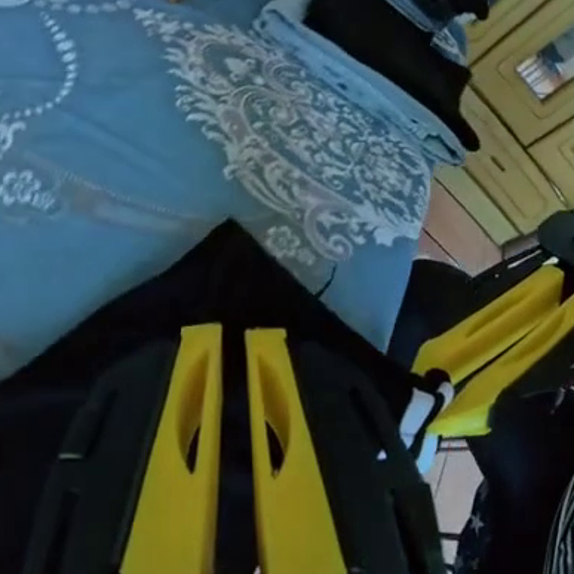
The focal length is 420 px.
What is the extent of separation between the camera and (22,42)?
0.626 metres

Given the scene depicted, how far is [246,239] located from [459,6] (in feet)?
4.352

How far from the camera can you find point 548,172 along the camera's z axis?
2.536 meters

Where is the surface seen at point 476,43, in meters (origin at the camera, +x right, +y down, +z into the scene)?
(1.136, -1.443, 2.137)

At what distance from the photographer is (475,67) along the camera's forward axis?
2.229 m

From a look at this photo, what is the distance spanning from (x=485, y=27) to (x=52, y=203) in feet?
8.311

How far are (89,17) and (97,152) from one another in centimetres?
38.9

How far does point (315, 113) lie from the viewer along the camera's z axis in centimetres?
94.2

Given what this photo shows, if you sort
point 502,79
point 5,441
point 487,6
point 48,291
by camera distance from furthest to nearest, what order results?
point 502,79
point 487,6
point 48,291
point 5,441

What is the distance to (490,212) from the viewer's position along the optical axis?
2965 millimetres

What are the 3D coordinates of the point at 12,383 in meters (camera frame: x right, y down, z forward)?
(-0.318, 0.105, 0.406)

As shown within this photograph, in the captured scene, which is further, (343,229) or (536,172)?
(536,172)

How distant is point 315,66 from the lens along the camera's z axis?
0.996m

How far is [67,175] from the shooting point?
578 millimetres

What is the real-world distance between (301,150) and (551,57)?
222.1 centimetres

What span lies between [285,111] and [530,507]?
968 mm

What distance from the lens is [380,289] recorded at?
0.820 metres

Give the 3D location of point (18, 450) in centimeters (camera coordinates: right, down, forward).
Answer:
(-30.0, 17.7, 37.8)

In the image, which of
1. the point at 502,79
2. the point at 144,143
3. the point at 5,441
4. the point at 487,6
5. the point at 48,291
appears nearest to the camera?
the point at 5,441

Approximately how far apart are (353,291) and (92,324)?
0.474 metres

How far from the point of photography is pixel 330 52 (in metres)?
0.962

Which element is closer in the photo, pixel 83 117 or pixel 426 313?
pixel 83 117

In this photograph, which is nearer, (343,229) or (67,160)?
(67,160)
